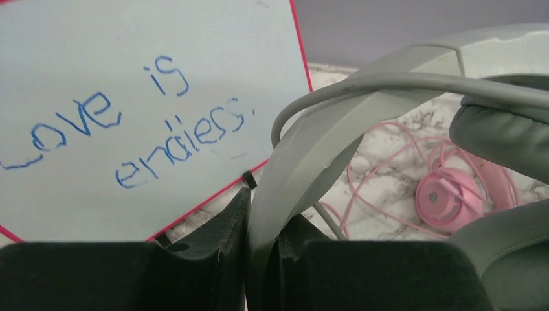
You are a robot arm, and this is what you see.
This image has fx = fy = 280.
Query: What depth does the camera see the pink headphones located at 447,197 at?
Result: 43.6 cm
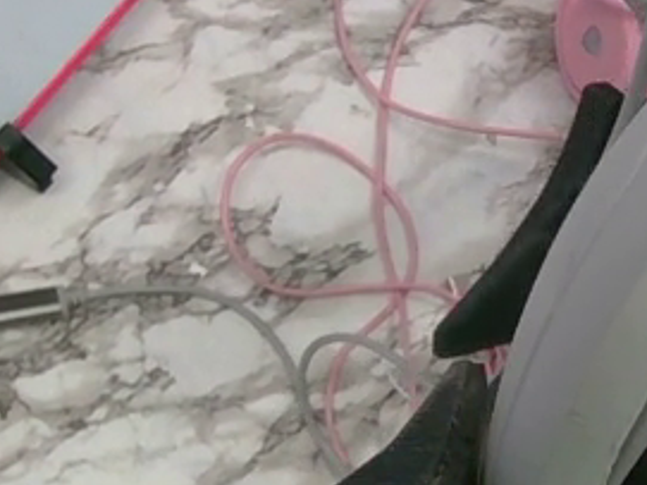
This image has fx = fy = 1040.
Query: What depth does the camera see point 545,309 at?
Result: 9.7 cm
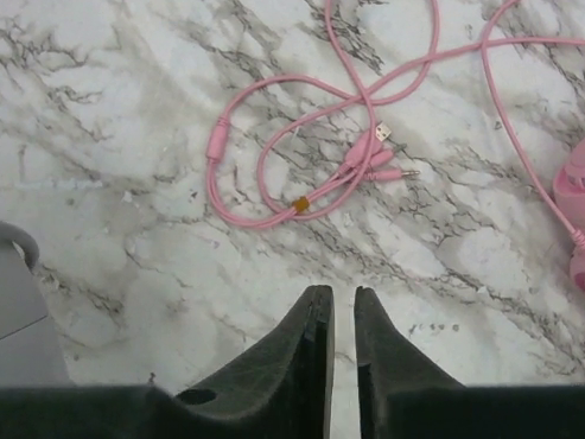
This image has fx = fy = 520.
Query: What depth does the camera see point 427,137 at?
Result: 40.0 cm
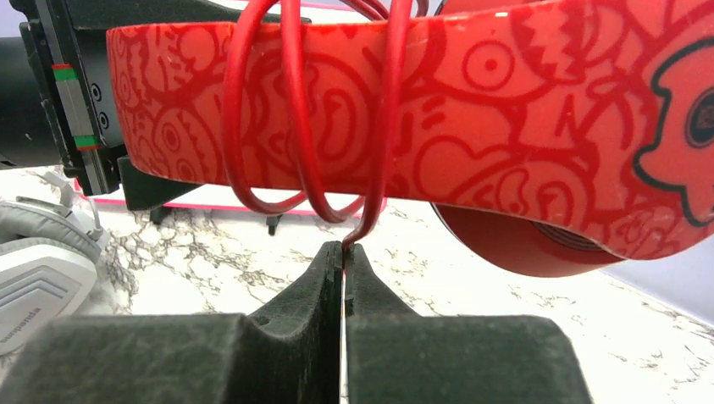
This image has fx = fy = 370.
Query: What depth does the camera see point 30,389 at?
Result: 3.0 cm
